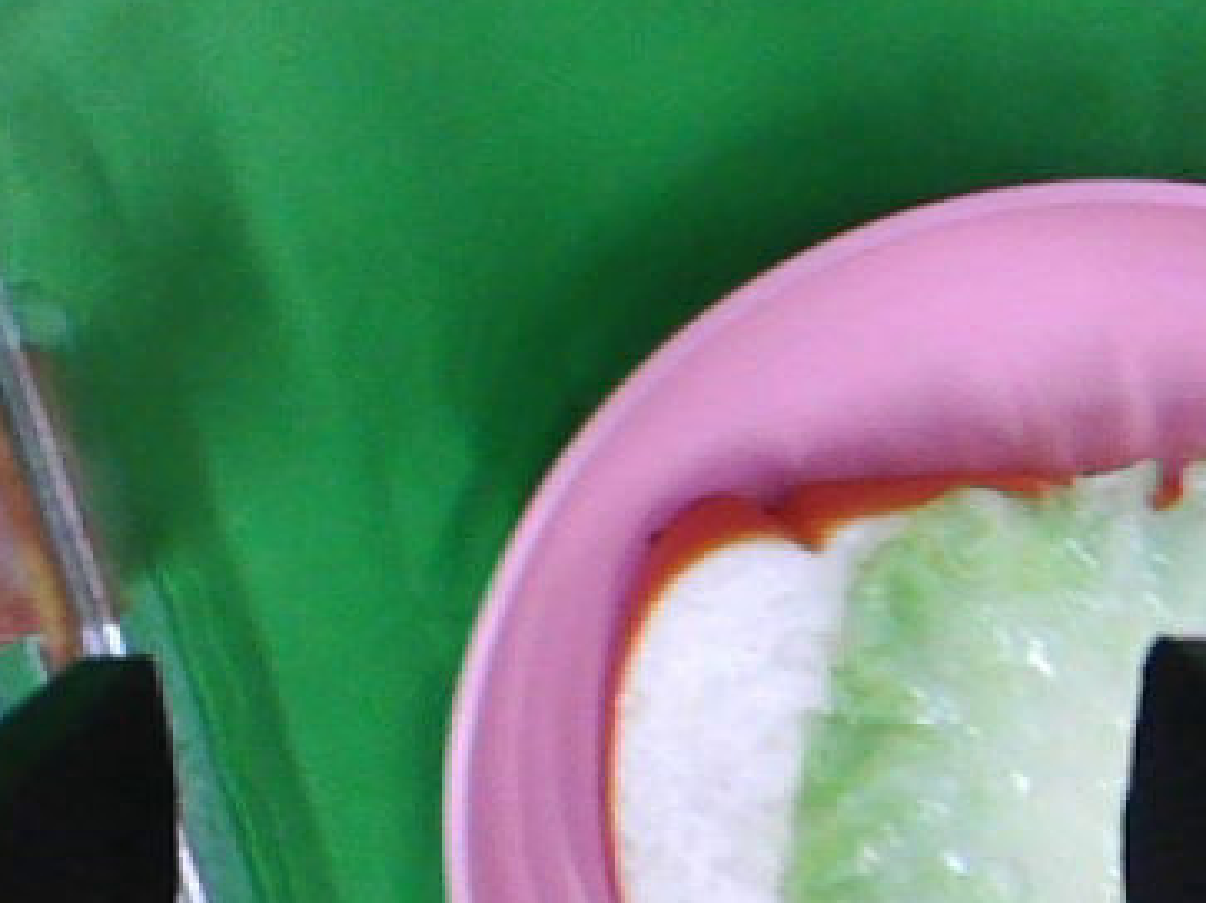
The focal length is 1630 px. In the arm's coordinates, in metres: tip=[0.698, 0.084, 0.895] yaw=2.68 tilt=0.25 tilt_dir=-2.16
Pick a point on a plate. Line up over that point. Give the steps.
Plate: at (1054, 330)
Going straight down, the gripper lands at: (599, 444)
Gap right in the picture ≈ 0.077 m
Gap up in the picture ≈ 0.017 m
Picture right, in the arm's axes = (cos(yaw), sin(yaw)) = (cos(2.68), sin(2.68)) = (-0.895, 0.445)
Picture up, in the arm's axes = (-sin(yaw), cos(yaw)) = (-0.445, -0.895)
Move = gap right × picture right + gap up × picture up = 0.077 × (-0.895, 0.445) + 0.017 × (-0.445, -0.895) = (-0.076, 0.019) m
Goal = tip + move = (0.698, 0.084) + (-0.076, 0.019) = (0.622, 0.103) m
Length of the move = √((-0.076)² + 0.019²) = 0.078 m
Lined up to begin with (within 0.02 m)? 0.078 ≥ 0.02, so no
